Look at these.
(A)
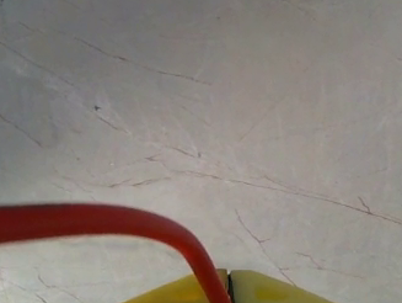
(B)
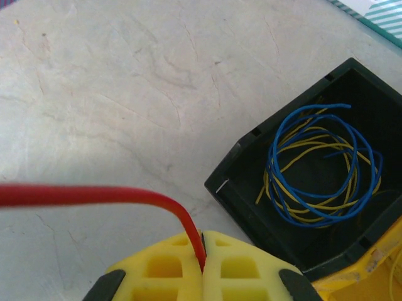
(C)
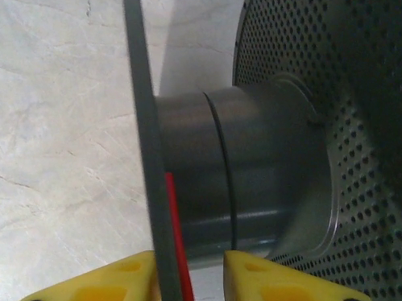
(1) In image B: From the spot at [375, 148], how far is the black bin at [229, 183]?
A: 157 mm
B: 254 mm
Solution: A
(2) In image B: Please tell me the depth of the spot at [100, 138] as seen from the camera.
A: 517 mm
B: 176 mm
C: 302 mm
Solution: C
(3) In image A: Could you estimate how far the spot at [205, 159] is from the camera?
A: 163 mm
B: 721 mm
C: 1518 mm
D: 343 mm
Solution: A
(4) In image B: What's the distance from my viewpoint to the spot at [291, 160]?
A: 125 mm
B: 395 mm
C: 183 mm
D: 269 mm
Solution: D
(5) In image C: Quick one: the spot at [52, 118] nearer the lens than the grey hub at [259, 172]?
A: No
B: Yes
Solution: A
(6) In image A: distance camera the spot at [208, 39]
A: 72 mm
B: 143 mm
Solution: B
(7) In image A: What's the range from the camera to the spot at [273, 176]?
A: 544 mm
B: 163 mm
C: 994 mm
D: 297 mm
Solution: B
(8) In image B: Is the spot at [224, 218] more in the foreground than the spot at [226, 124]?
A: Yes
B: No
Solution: A
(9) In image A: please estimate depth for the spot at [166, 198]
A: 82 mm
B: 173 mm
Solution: B
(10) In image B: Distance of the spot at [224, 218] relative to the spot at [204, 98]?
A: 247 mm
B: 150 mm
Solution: B
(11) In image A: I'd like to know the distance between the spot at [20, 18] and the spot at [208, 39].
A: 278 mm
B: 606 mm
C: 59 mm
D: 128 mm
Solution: C
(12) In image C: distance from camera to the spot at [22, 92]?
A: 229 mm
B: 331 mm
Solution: A
